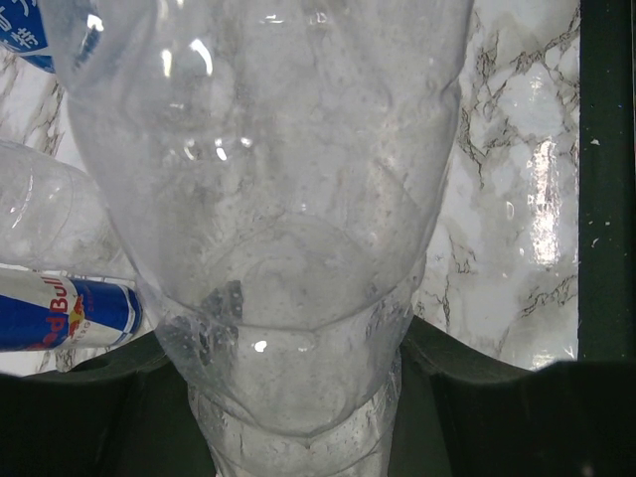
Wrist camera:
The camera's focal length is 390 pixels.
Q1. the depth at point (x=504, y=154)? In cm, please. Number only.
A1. 27.4

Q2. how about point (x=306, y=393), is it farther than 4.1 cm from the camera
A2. Yes

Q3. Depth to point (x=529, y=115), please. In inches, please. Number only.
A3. 10.8

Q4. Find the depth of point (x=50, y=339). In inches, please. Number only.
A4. 10.1

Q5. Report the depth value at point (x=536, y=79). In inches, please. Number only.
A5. 11.0

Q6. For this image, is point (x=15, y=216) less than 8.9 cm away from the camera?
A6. No

